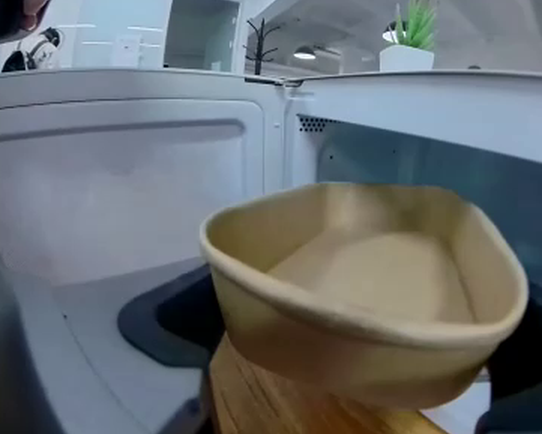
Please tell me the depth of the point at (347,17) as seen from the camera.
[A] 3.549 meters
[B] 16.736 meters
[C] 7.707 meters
[A] 3.549 meters
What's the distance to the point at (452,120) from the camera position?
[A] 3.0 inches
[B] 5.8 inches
[A] 3.0 inches
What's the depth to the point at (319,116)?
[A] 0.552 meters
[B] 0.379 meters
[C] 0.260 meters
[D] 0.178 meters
[D] 0.178 meters
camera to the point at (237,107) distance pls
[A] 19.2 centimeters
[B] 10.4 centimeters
[A] 19.2 centimeters
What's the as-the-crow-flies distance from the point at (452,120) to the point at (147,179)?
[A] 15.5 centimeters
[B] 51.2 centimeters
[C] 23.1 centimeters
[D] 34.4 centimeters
[C] 23.1 centimeters
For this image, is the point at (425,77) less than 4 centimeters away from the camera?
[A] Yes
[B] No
[B] No
